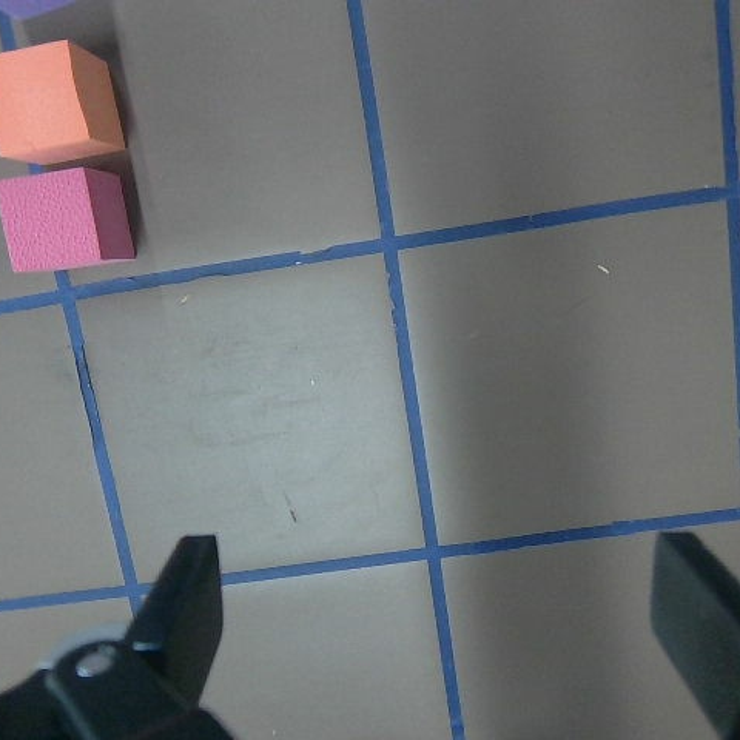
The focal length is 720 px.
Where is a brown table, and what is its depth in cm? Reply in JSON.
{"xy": [572, 386], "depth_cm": 52.8}
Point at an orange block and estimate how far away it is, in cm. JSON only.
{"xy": [50, 102], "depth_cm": 45.1}
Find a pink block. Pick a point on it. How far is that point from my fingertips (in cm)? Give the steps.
Where the fingertips would meet: pixel (436, 542), depth: about 15.9 cm
Pink block: pixel (63, 219), depth: about 46.0 cm
Forward = object depth - fingertip depth = 46.0 - 15.9 = 30.1 cm
Right of the fingertips: about -21.6 cm
Down from the fingertips: about -13.3 cm
Distance = sqrt(forward^2 + right^2 + down^2) = sqrt(30.1^2 + (-21.6)^2 + (-13.3)^2) = 39.4 cm
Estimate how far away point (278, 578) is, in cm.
56.6
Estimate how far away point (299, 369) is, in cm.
53.3
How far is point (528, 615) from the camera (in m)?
0.565
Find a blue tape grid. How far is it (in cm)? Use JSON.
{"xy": [401, 307], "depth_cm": 52.1}
